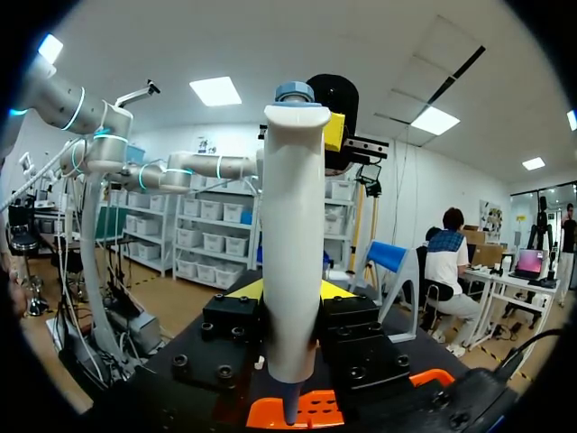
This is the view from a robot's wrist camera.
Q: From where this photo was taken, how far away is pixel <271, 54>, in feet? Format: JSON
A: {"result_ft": 4.6}
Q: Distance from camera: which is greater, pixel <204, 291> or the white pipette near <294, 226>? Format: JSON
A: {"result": "pixel <204, 291>"}
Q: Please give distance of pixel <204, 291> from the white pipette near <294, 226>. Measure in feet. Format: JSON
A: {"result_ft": 8.5}
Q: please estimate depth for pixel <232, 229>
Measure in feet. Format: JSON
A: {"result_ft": 8.9}
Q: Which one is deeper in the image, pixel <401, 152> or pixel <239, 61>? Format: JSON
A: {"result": "pixel <401, 152>"}
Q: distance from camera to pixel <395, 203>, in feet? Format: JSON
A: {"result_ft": 8.9}
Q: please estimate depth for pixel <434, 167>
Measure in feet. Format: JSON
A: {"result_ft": 9.0}
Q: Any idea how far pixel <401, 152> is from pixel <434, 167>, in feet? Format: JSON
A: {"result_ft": 2.5}
